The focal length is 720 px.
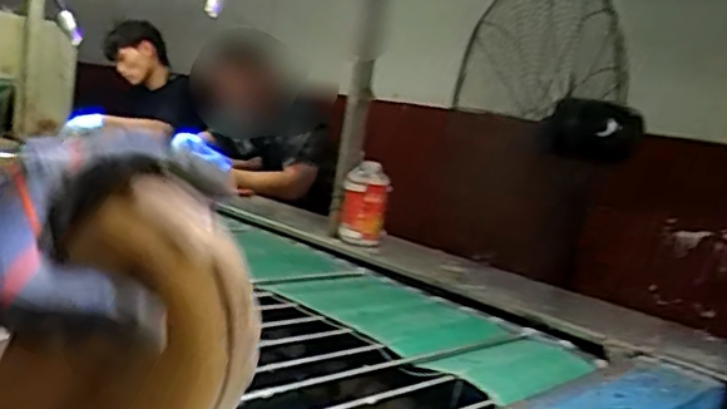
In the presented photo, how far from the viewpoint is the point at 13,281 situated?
0.303 metres

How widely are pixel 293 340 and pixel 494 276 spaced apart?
1.773 feet

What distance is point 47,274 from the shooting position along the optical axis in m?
0.299

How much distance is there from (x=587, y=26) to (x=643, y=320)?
646mm

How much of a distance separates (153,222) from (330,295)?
3.531 feet

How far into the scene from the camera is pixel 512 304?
134.6 centimetres

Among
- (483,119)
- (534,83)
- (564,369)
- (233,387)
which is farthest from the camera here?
(483,119)

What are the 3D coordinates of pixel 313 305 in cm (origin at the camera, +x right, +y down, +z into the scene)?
(-9.0, 18.3, 130.3)

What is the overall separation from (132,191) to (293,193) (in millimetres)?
2429

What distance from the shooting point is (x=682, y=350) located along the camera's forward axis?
44.47 inches

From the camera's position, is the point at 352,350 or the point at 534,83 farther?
the point at 534,83

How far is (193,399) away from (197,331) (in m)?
0.040

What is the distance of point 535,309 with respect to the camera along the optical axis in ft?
4.305

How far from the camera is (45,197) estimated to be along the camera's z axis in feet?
1.027

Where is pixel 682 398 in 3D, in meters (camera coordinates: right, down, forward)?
(0.429, 0.260, 0.965)

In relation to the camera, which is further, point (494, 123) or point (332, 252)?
point (494, 123)

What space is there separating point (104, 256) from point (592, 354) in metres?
1.012

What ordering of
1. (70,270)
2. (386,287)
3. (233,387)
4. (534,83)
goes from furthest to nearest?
(534,83) → (386,287) → (233,387) → (70,270)

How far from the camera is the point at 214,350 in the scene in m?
0.319

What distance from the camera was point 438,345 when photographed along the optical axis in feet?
3.884

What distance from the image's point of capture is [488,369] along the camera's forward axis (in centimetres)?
107.4

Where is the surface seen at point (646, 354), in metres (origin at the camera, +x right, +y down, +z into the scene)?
(0.440, 0.233, 1.117)

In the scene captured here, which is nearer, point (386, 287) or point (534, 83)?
point (386, 287)
